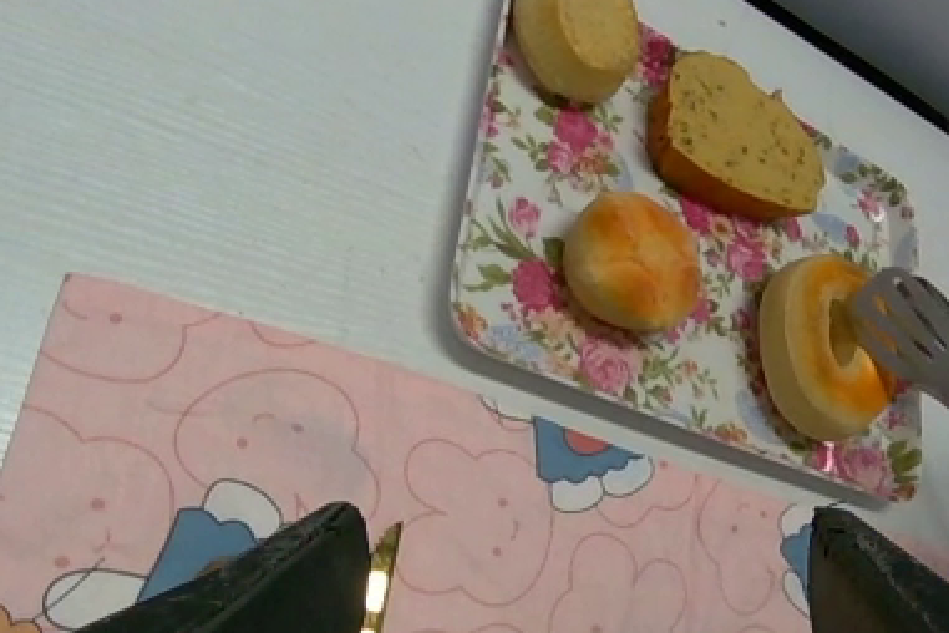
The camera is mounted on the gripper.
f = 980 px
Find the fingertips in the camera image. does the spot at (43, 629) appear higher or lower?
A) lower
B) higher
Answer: A
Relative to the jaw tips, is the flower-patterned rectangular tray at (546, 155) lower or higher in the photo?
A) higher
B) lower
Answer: A
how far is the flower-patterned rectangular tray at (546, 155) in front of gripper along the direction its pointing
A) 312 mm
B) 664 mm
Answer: A
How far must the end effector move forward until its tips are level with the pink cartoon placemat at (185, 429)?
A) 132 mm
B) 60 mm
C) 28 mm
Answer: A
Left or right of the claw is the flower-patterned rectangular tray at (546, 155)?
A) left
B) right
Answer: A
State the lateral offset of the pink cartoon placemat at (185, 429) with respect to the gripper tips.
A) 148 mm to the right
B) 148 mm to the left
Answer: B
